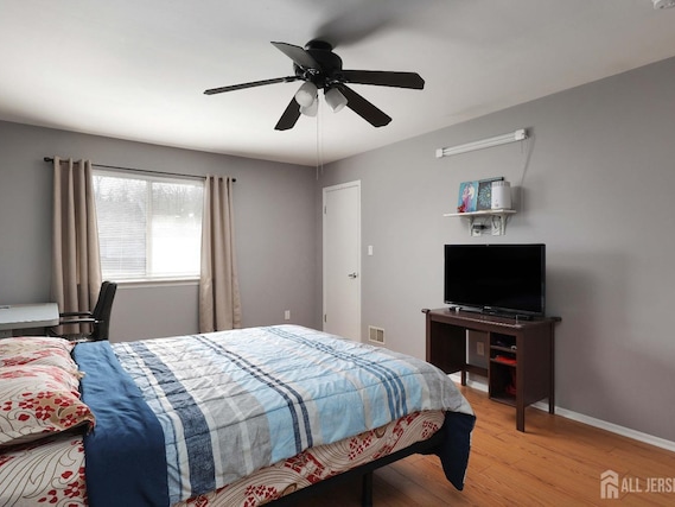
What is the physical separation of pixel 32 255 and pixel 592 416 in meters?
5.06

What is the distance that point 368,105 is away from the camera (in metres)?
2.53

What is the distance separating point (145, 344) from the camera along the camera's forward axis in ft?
8.91

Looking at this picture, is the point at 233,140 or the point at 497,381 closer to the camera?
the point at 497,381

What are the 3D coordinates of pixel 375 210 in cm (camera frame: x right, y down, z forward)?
(45, -51, 490)

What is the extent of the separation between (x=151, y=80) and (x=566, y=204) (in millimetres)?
3237

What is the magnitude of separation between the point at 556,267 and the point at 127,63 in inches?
135

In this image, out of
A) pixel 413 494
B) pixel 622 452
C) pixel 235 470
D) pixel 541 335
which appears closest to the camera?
pixel 235 470

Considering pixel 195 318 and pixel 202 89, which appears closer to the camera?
pixel 202 89

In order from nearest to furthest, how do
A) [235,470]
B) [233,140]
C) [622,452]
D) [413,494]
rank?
[235,470] → [413,494] → [622,452] → [233,140]

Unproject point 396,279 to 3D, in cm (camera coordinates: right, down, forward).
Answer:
(67, 29, 462)

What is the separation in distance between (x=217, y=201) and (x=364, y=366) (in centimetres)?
349

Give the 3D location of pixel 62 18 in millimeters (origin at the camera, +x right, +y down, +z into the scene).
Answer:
(-1463, -1250, 2226)

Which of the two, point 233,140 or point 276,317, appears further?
point 276,317

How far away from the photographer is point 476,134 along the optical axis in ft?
12.4

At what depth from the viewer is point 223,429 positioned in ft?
5.01

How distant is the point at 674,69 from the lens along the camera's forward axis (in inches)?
103

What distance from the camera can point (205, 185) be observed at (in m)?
4.98

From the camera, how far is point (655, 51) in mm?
2545

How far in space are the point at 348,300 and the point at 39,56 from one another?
384cm

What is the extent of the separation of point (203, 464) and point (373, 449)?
2.56ft

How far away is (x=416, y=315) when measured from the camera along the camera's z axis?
4.37 metres

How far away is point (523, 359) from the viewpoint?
9.51 feet
